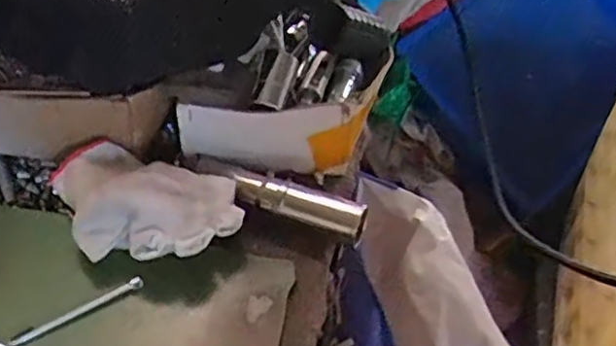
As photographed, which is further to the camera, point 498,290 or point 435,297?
point 498,290

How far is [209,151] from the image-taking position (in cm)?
47.1

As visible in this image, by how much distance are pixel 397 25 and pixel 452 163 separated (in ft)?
0.763

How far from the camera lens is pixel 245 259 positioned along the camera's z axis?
1.404ft

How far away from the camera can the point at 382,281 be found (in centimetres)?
76.0

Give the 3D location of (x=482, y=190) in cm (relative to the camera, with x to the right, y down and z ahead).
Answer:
(27.0, 2.8, 105.5)

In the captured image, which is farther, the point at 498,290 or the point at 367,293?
the point at 498,290

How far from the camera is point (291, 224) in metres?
0.442

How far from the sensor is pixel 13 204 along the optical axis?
1.476ft

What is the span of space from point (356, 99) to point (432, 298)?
25.2cm

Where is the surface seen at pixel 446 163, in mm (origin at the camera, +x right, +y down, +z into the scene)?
(205, -14, 1010)

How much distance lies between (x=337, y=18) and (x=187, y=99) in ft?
0.443

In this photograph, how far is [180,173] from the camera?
42.4cm

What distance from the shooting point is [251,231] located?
0.442 m

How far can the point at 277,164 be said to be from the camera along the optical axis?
480mm

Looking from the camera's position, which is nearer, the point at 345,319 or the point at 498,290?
the point at 345,319

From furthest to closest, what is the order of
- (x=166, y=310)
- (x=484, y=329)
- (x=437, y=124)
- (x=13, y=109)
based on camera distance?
(x=437, y=124) → (x=484, y=329) → (x=13, y=109) → (x=166, y=310)

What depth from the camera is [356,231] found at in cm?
43.0

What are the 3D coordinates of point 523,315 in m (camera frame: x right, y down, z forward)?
(0.311, 0.206, 0.988)

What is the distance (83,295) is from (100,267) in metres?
0.021

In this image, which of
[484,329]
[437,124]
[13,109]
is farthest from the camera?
[437,124]

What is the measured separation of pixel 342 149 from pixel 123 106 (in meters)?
0.155

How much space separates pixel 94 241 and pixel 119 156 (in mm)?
66
